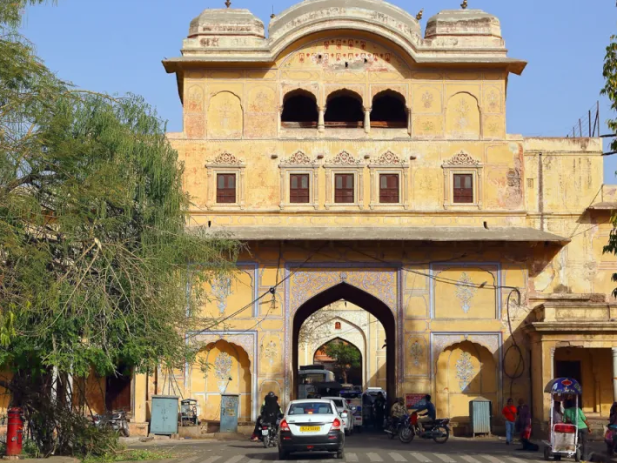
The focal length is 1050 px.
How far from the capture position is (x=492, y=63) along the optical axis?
3312 centimetres

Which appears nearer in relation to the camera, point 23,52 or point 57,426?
point 23,52

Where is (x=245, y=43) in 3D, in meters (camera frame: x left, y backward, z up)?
(2.01, -33.74, 6.04)

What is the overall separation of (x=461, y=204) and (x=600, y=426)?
26.2 ft

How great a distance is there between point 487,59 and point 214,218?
999cm

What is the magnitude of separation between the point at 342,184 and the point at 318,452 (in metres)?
11.9

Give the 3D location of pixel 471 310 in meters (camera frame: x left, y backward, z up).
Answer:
(-5.10, -32.71, -2.47)

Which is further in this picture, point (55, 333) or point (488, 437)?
point (488, 437)

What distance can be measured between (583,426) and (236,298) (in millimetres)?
13931

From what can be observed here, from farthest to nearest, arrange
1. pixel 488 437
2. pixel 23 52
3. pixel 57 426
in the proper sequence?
pixel 488 437
pixel 57 426
pixel 23 52

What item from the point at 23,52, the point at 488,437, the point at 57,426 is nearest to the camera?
the point at 23,52

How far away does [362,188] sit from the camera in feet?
109

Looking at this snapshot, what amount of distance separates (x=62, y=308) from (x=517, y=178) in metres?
17.8

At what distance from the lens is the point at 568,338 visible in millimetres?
30967

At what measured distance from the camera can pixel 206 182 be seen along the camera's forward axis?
33234 millimetres

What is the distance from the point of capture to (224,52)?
33.6 m

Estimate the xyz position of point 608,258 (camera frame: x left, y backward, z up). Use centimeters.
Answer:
(-972, -3364, -86)

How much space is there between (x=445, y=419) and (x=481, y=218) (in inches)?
265

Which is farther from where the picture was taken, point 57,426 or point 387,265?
point 387,265

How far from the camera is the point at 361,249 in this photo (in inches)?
1299

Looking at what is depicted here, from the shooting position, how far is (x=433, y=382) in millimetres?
32364

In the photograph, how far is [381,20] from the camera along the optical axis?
1311 inches

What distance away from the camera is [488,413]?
3109cm
